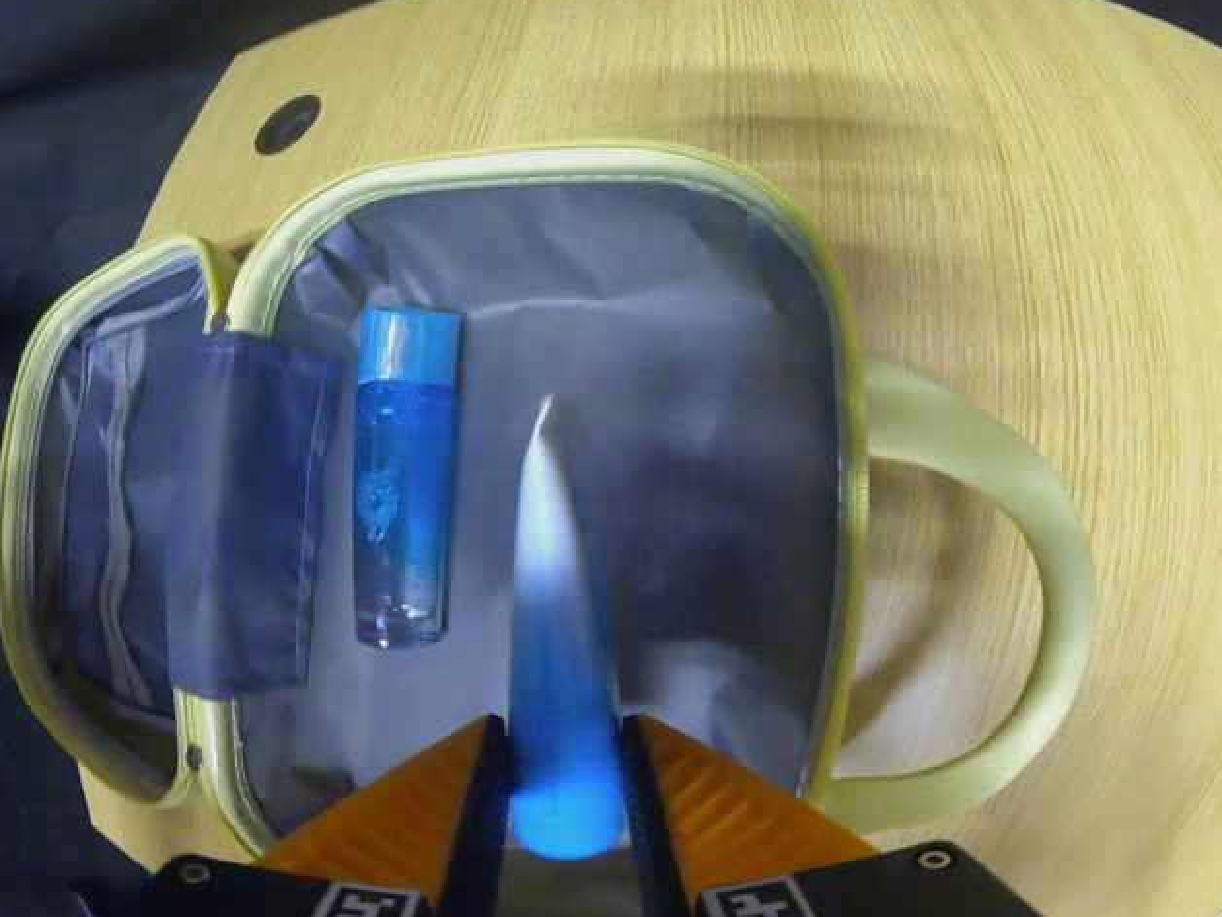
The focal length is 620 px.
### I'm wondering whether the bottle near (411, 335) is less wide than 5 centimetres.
yep

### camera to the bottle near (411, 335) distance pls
23.5 centimetres

